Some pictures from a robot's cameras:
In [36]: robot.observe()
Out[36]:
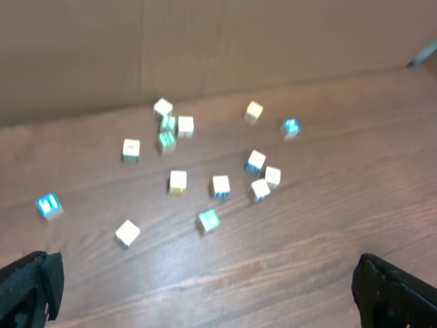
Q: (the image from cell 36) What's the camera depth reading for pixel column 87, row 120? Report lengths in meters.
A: About 0.603 m from the camera.
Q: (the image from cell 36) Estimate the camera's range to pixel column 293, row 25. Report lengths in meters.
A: The camera is 0.602 m from pixel column 293, row 25.
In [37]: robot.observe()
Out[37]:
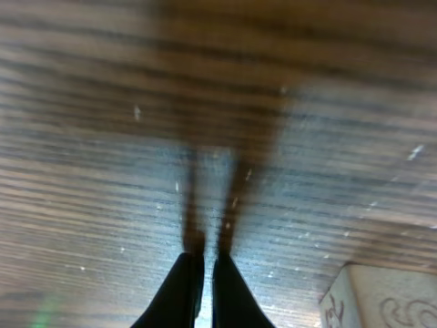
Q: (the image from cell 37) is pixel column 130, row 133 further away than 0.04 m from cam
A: yes
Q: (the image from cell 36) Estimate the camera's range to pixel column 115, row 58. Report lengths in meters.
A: Around 0.518 m.
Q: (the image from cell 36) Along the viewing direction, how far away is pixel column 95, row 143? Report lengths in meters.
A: Estimated at 0.583 m.
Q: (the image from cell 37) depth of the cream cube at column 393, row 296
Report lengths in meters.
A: Depth: 0.085 m.
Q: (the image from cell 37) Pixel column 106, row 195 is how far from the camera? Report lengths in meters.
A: Looks like 0.081 m.
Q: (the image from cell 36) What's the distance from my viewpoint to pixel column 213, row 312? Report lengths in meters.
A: 0.491 m.
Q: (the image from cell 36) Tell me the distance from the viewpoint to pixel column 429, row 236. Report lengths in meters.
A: Looks like 0.665 m.
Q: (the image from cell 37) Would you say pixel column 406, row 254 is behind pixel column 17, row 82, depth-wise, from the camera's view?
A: yes
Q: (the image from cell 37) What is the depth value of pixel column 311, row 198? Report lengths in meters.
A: It's roughly 0.076 m from the lens.
